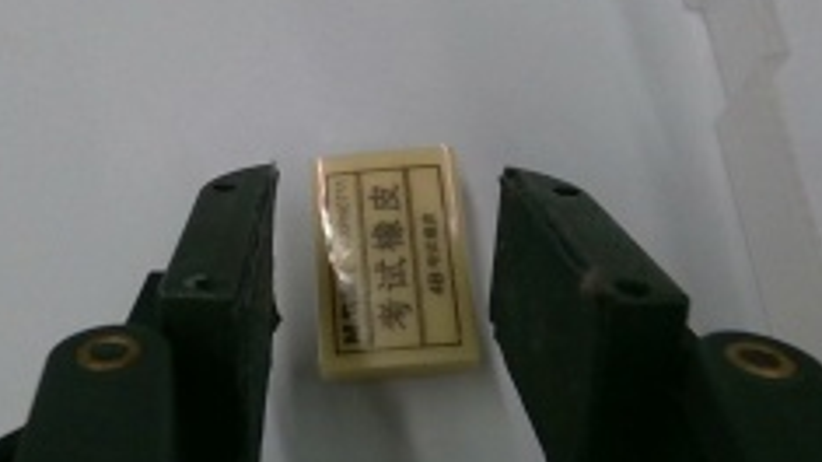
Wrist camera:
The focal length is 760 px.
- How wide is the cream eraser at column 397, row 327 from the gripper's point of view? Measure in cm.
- 2.1 cm.
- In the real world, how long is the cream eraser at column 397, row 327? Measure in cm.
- 3.3 cm.
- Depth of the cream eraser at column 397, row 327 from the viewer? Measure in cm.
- 10.6 cm.
